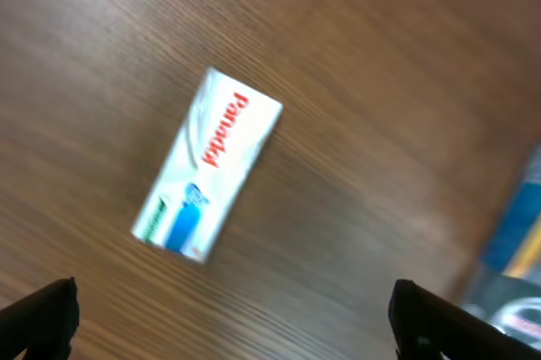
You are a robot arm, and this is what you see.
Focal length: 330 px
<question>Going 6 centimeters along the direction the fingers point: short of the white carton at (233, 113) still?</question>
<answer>Yep.</answer>
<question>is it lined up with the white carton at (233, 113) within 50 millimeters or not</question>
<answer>Yep.</answer>
